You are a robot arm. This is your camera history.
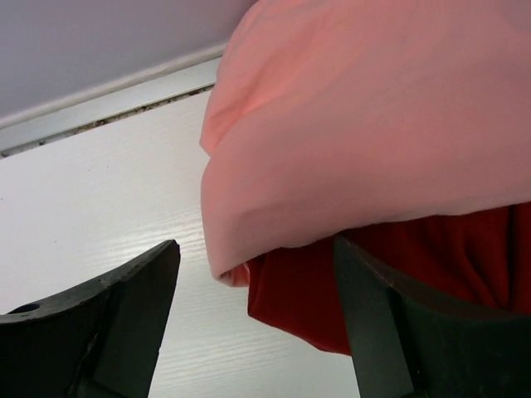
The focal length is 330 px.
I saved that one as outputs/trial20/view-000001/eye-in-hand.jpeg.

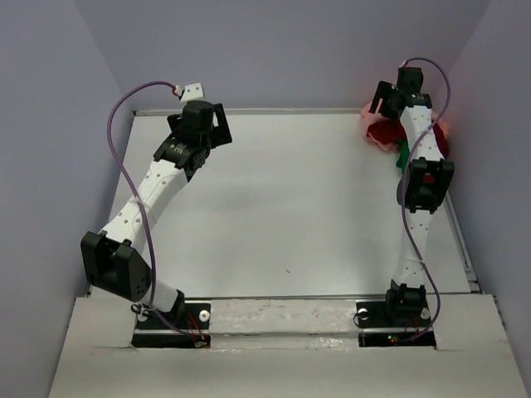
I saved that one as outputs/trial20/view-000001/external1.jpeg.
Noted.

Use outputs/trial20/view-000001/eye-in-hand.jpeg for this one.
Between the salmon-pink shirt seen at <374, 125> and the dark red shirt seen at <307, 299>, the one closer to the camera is the salmon-pink shirt.
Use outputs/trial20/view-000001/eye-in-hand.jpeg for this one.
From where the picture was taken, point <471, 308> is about 7.3 centimetres away.
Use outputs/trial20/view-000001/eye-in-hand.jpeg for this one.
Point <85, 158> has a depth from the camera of 29.2 centimetres.
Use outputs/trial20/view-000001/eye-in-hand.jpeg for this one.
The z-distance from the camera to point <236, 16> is 24.6 centimetres.
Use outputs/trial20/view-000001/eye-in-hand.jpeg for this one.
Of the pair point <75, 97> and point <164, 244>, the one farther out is point <75, 97>.
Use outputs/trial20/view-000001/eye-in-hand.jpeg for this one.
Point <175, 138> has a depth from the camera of 27.8 centimetres.
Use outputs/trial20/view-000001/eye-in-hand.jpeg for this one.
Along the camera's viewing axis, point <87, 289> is 8.9 centimetres out.
